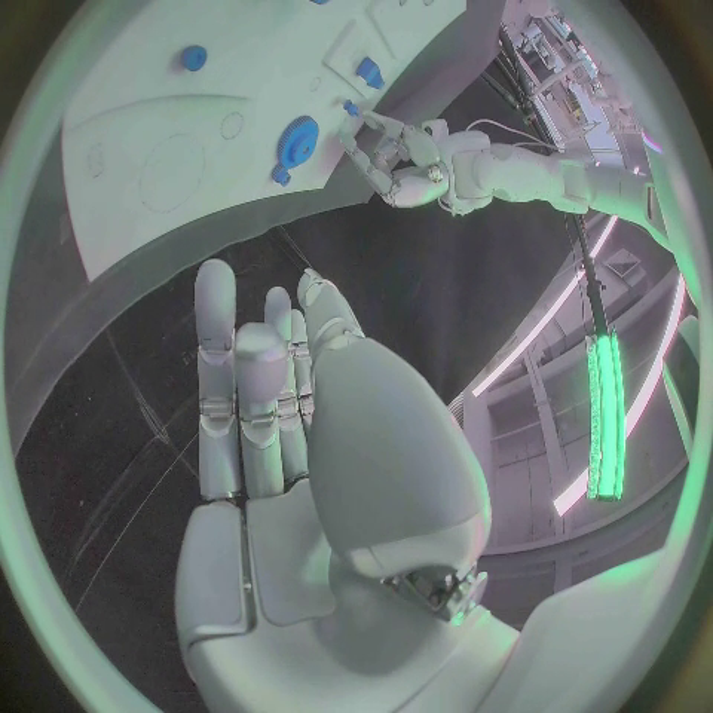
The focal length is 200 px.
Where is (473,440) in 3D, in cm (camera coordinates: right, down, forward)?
(132.2, 72.0, 184.3)

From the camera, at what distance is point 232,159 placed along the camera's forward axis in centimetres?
14.8

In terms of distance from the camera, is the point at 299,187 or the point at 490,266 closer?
the point at 299,187

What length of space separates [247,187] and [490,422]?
3262 millimetres

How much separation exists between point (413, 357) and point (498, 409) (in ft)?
8.219

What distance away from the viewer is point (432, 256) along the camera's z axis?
842 mm

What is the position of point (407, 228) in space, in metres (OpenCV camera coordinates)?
(0.261, -0.462, 0.812)

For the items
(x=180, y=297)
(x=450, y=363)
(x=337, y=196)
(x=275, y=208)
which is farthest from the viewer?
(x=450, y=363)

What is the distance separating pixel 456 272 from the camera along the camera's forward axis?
84.6 cm

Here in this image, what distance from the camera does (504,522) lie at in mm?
1559

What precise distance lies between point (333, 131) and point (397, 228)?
2.181ft

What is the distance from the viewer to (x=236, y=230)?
250mm

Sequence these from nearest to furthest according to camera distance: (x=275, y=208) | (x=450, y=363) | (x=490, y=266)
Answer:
1. (x=275, y=208)
2. (x=490, y=266)
3. (x=450, y=363)

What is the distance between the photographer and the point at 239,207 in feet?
0.713

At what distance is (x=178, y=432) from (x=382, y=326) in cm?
97.7

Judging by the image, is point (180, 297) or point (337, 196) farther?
point (180, 297)

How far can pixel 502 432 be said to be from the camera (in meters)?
2.288

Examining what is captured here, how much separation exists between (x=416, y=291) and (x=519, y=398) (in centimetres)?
272.1

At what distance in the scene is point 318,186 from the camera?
347mm

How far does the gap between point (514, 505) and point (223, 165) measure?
2.905m

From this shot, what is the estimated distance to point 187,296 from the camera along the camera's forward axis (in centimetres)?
59.8

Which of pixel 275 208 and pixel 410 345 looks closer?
pixel 275 208

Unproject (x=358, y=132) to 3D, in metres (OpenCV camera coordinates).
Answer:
(0.017, -0.330, 0.284)
